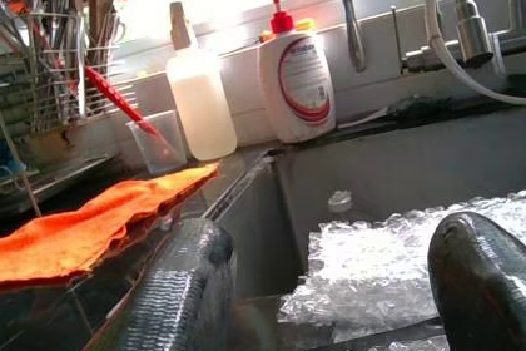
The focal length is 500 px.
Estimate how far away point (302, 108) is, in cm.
63.0
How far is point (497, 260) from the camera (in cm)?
7.8
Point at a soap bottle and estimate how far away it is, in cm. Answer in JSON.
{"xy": [193, 68], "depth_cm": 65.6}
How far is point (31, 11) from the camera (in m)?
0.525
